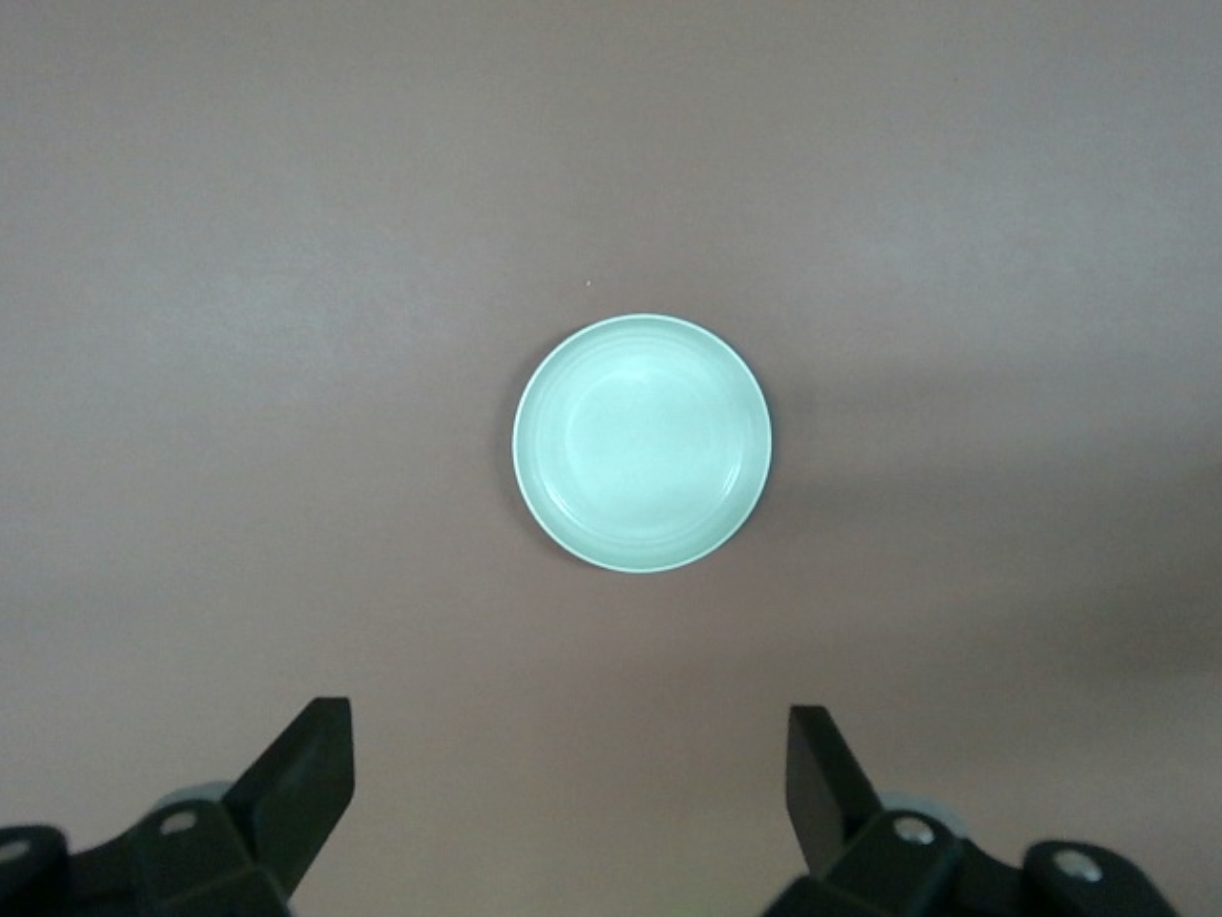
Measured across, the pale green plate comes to 18.0cm.
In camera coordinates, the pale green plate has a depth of 53.4cm.
